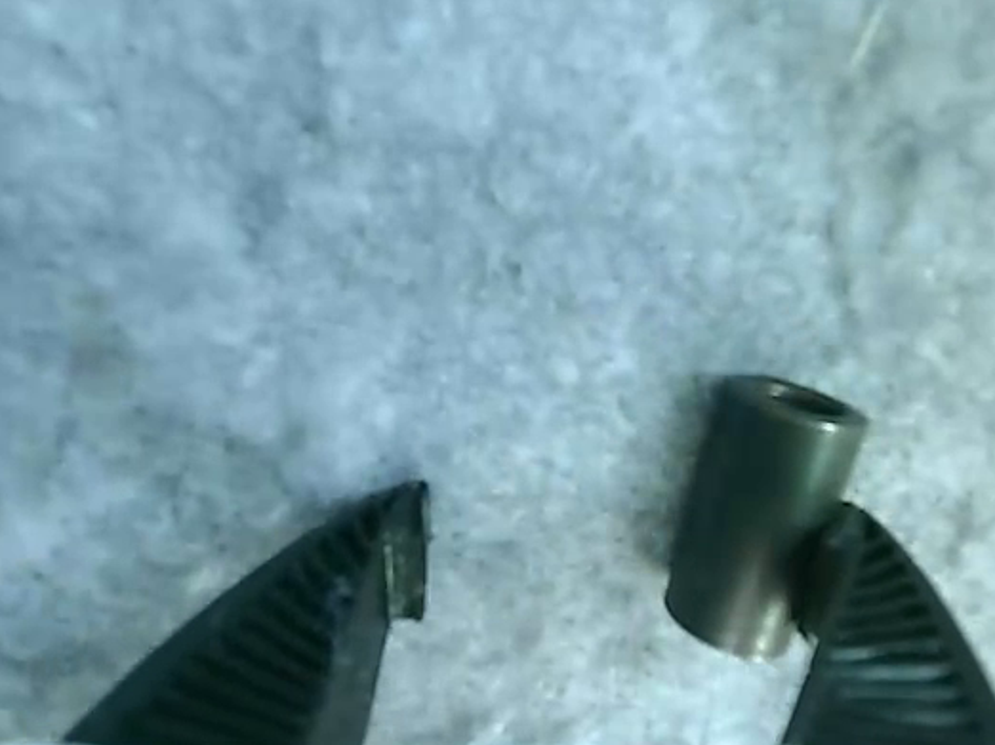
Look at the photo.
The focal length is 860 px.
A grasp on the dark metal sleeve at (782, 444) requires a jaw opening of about 1.6 centimetres.
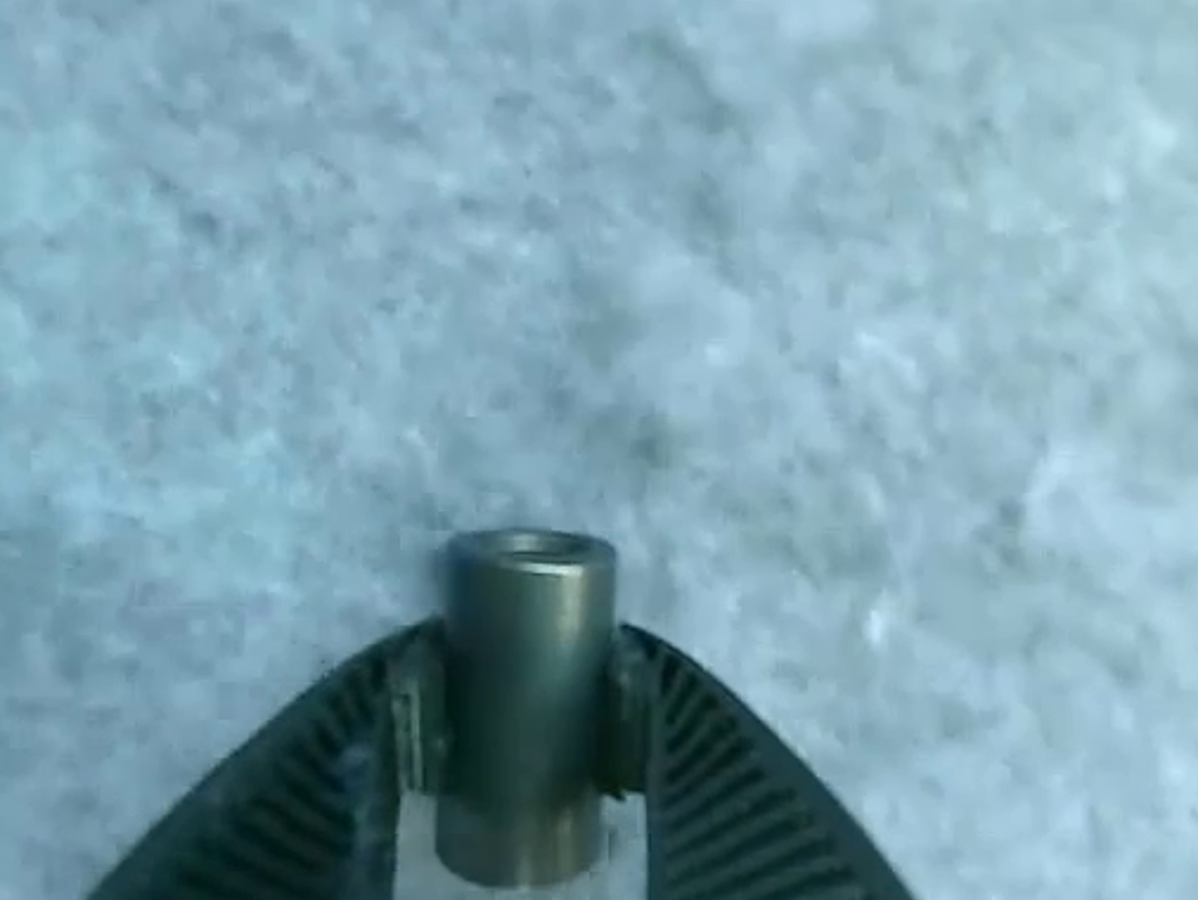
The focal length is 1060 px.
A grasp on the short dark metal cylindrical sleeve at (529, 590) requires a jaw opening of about 1.6 centimetres.
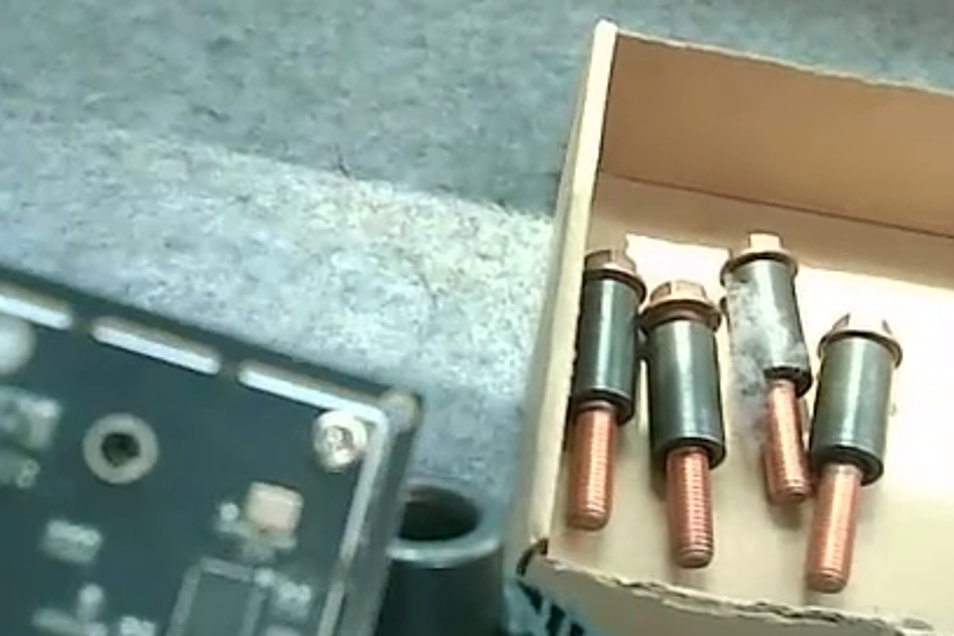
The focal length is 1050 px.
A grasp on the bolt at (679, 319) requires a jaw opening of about 1.7 centimetres.
